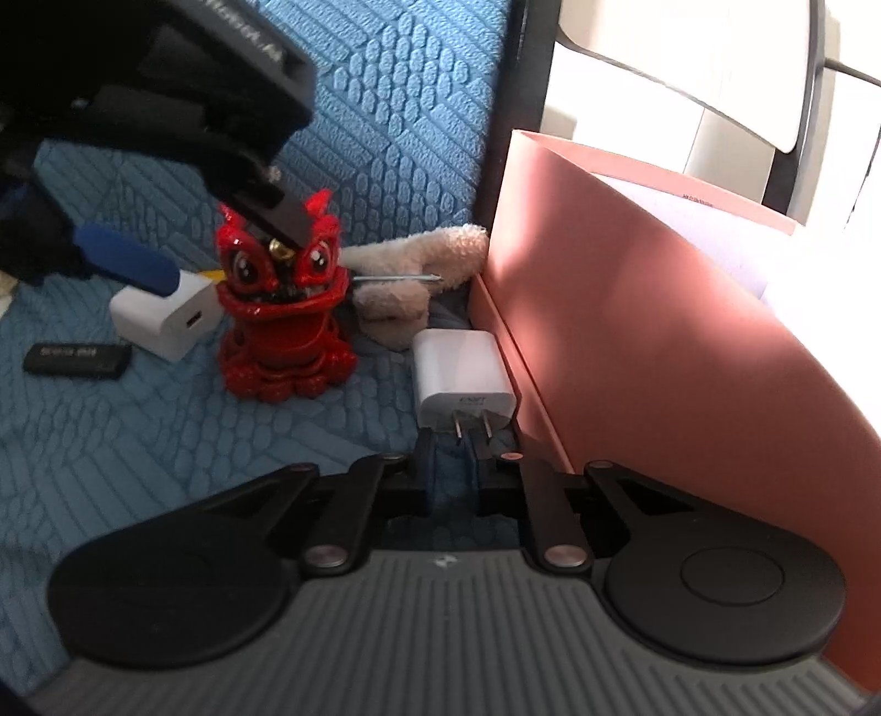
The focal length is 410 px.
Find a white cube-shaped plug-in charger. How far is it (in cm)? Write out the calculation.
Location: (460, 374)
Edge pixels: (414, 381), (508, 377)
Span in the image = √((508 - 414)² + (381 - 377)²) = 94 px
True span ≈ 4.1 cm
Distance = focal length × true span / span in the image = 410 × 4.1 / 94 = 17.9 cm
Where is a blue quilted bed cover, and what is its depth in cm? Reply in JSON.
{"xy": [378, 155], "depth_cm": 21.9}
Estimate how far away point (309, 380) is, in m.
0.18
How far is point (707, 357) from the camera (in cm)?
8.1
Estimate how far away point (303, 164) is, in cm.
21.4
